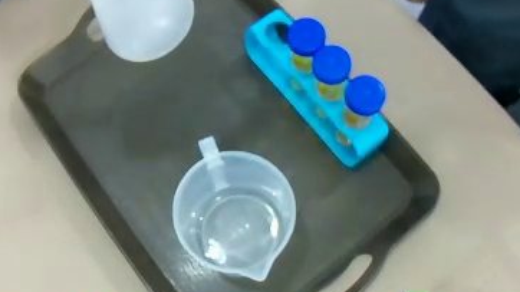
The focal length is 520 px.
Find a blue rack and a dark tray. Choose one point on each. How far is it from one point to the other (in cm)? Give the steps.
Blue rack: pixel (351, 144), depth ≈ 50.3 cm
Dark tray: pixel (124, 122), depth ≈ 54.6 cm
Offset in the image plane ≈ 23.5 cm
Depth offset = 54.6 − 50.3 = 4.3 cm
Straight-line distance = √(offset in the image plane² + depth offset²) = √(23.5² + 4.3²) = 23.9 cm
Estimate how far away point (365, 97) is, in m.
0.421
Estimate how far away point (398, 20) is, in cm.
58.0
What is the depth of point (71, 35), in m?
0.552
